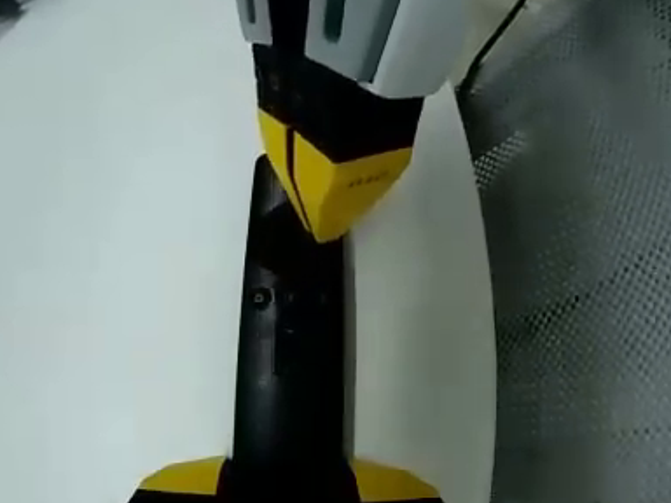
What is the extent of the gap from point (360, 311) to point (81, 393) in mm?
119

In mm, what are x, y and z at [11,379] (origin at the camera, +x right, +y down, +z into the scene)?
(-144, 57, 111)

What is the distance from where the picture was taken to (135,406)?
117 millimetres

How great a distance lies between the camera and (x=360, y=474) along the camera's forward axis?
0.309 ft

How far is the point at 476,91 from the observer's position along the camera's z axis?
0.209m

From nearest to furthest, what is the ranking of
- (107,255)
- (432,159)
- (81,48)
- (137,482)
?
1. (137,482)
2. (107,255)
3. (432,159)
4. (81,48)

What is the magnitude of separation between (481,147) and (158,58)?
207 mm

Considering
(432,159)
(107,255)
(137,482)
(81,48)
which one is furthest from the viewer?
(81,48)

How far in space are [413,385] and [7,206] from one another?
22.3 centimetres

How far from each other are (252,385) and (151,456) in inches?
2.02

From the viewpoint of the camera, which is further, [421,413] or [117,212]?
[117,212]

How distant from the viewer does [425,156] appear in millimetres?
175

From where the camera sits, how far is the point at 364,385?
0.421 feet

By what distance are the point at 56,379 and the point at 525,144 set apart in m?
0.249

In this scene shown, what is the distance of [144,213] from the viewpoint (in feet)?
0.493

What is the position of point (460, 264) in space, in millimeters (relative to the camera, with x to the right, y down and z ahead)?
(53, 5, 152)

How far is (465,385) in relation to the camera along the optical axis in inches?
5.15

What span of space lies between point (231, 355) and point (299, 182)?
0.228 ft

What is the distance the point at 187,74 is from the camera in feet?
0.622

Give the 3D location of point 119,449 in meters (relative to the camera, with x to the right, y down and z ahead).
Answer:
(-0.081, 0.076, 0.109)

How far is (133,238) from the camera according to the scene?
5.70 inches

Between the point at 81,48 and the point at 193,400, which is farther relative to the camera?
the point at 81,48

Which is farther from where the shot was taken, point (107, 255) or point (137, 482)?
point (107, 255)
